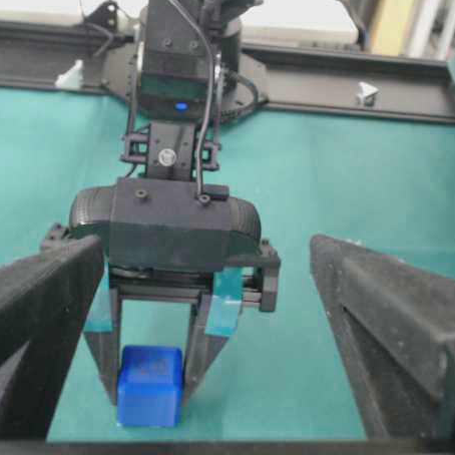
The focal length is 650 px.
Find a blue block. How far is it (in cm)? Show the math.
Pixel: (148, 385)
Edge pixels: (150, 346), (150, 426)
Apparent size = 426 - 346 = 80 px
True size ≈ 5.0 cm
Depth = focal length × true size / apparent size = 650 × 5.0 / 80 = 40.6 cm
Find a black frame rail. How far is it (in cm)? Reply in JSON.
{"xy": [332, 75], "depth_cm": 84.0}
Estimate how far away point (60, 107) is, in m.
0.71
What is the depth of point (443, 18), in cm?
193.2
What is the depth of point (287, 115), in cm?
75.5
